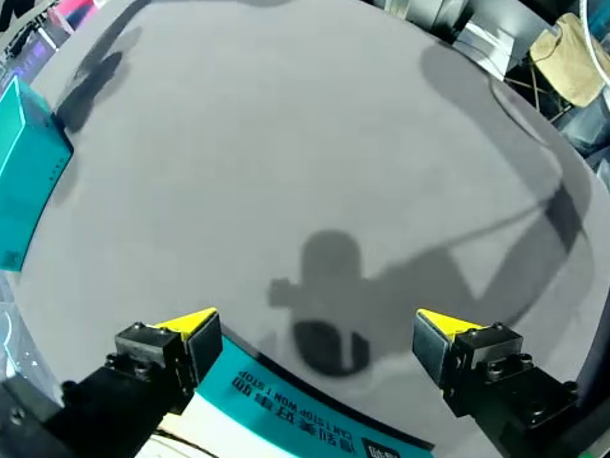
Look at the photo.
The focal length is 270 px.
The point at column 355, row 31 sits 38 centimetres from the camera.
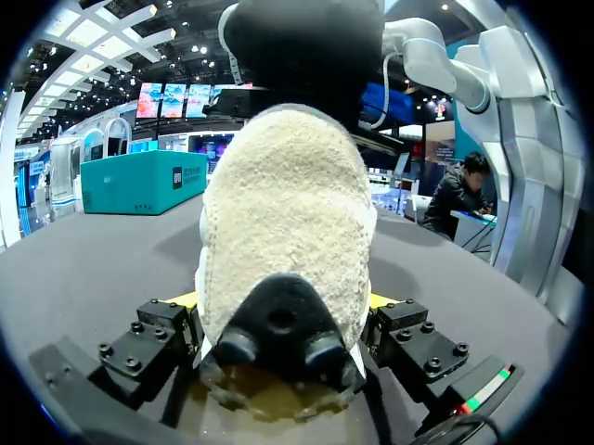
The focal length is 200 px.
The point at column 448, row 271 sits 20 centimetres from the camera.
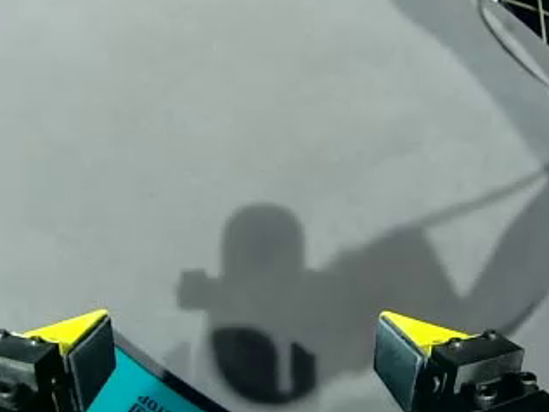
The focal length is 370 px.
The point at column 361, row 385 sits 30 centimetres from the camera.
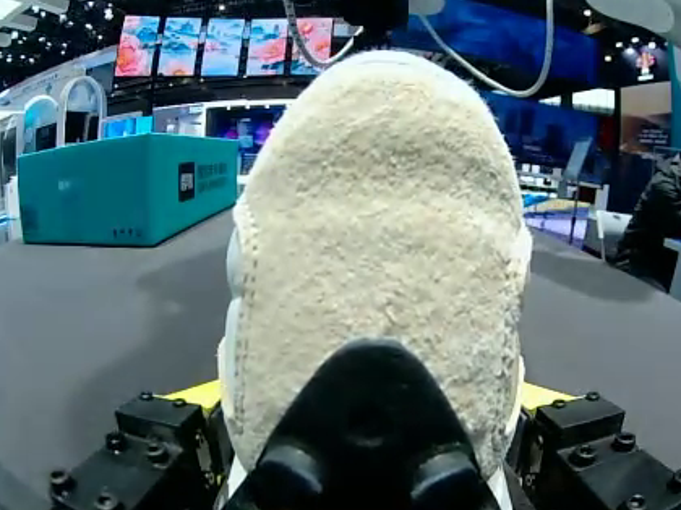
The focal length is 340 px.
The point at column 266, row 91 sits 496 centimetres from the camera.
